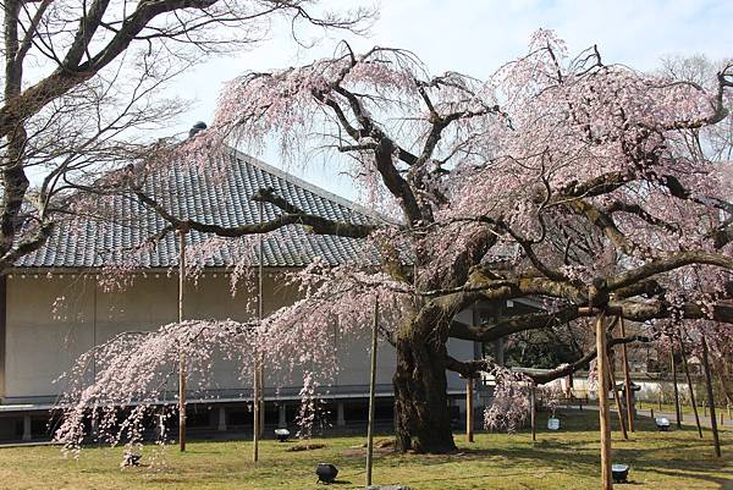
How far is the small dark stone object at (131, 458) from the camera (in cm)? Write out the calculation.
Endpoints: (122, 459), (141, 459)
Actual size ~ 28.0 cm
Apparent size = 141 - 122 = 19 px
Focal length ~ 800 px
Depth = focal length * actual size / apparent size = 800 * 28.0 / 19 = 1178.9 cm
